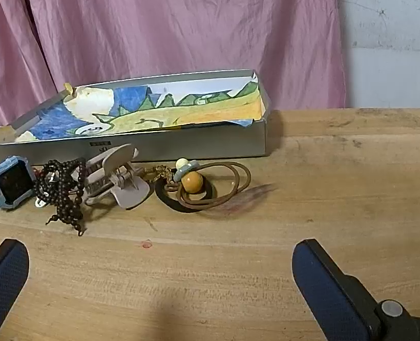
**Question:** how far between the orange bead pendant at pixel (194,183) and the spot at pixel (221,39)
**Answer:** 70.4 centimeters

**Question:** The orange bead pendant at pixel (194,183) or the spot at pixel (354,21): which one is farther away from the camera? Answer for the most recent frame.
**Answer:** the spot at pixel (354,21)

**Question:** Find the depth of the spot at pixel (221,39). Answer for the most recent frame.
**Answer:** 84.2 centimeters

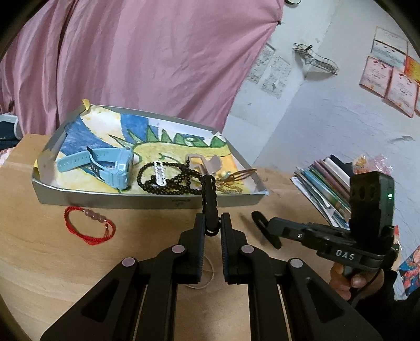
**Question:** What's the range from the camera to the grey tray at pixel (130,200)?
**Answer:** 15.7 centimeters

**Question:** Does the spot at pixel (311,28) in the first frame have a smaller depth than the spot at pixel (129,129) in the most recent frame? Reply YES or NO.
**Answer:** NO

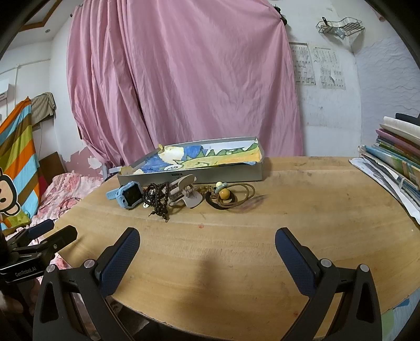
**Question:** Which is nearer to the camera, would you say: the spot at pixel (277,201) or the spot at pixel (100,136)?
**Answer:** the spot at pixel (277,201)

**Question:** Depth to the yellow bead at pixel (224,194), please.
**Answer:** 24.9 centimeters

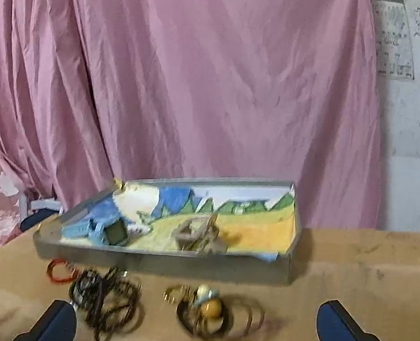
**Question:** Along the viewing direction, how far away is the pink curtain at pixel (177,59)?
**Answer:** 91.7 centimeters

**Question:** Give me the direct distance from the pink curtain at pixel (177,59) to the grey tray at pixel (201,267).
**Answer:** 80.4 centimeters

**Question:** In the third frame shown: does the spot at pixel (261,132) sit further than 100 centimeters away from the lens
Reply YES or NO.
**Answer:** NO

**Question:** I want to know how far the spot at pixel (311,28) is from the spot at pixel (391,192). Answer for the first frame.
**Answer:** 70.9 centimeters

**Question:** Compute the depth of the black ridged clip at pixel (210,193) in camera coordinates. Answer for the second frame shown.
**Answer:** 14.3 centimeters

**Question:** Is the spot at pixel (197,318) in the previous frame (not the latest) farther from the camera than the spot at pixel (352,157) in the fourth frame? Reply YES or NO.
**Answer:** NO

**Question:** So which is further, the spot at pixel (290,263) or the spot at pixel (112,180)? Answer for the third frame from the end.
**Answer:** the spot at pixel (112,180)

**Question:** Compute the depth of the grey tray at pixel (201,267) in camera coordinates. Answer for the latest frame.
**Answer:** 27.4 centimeters

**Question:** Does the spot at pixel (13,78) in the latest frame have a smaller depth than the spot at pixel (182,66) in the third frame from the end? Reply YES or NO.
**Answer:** NO

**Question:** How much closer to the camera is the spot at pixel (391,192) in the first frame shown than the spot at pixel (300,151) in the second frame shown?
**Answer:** 75.3 centimeters

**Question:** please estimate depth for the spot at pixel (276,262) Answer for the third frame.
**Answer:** 13.8 centimeters

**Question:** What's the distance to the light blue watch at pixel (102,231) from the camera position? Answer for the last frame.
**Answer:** 33.7 centimeters

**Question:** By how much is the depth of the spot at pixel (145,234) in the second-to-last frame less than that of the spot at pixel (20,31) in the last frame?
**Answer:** 77.6 centimeters

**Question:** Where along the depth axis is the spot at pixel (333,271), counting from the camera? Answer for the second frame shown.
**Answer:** 14.3 centimeters

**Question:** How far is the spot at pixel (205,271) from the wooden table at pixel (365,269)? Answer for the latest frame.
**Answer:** 17.4 centimeters

